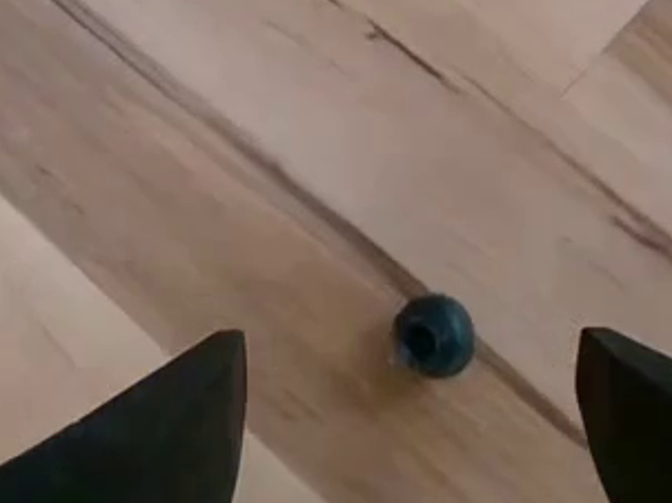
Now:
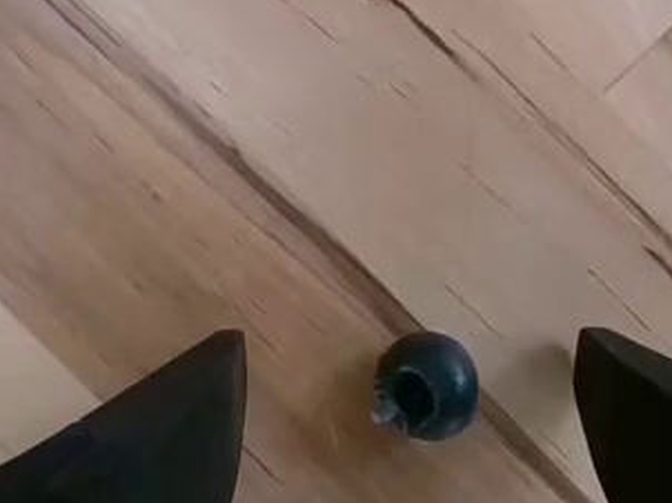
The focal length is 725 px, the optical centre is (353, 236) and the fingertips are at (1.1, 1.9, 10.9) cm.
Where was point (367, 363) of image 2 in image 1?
[385, 323]
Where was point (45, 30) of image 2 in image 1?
[131, 87]
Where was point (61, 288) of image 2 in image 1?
[151, 282]
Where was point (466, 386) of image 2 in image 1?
[463, 333]
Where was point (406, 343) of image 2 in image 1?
[415, 305]
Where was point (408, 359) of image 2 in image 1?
[414, 313]
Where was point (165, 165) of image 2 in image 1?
[224, 181]
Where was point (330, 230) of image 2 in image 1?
[351, 221]
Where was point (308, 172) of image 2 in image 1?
[333, 177]
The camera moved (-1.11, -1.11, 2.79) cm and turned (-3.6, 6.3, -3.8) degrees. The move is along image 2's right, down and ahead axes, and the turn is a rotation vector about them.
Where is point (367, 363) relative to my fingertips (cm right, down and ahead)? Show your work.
In image 1: (385, 323)
Lens distortion: small
With the camera's turn undone = (385, 323) rotated by (3.6, -6.3, 3.8) degrees = (301, 276)
Parallax in y = 276 - 363 = -87 px
Pixels from centre = 276 - 236 = 40 px
Depth = (focal length * move down - pixels from centre * move ahead) / parallax = (725 * (-1.11) - 40 * 2.79) / (-87) = (-804.75 - 111.6) / (-87) = -916.35 / (-87) = 10.5 cm
Right of the camera = (x - centre x) * depth / focal length = (367 - 353) * 10.5 / 725 = 0.2 cm
Down from the camera = (y - centre y) * depth / focal length = (363 - 236) * 10.5 / 725 = 1.8 cm
From the fingertips = (right, down, depth) - fingertips = (0.2, 1.8, 10.5) - (1.1, 1.9, 10.9) = (-0.9, -0.1, -0.4) cm
Between the fingers? yes
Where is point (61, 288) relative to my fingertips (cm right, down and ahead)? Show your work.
In image 1: (151, 282)
Lens distortion: small
With the camera's turn undone = (151, 282) rotated by (3.6, -6.3, 3.8) degrees = (61, 221)
Parallax in y = 221 - 288 = -67 px
Pixels from centre = 221 - 236 = -15 px
Depth = (focal length * move down - pixels from centre * move ahead) / parallax = (725 * (-1.11) - (-15) * 2.79) / (-67) = (-804.75 - (-41.85)) / (-67) = -762.9 / (-67) = 11.4 cm
Right of the camera = (x - centre x) * depth / focal length = (61 - 353) * 11.4 / 725 = -4.6 cm
Down from the camera = (y - centre y) * depth / focal length = (288 - 236) * 11.4 / 725 = 0.8 cm
From the fingertips = (right, down, depth) - fingertips = (-4.6, 0.8, 11.4) - (1.1, 1.9, 10.9) = (-5.7, -1.1, 0.5) cm
Between the fingers? no
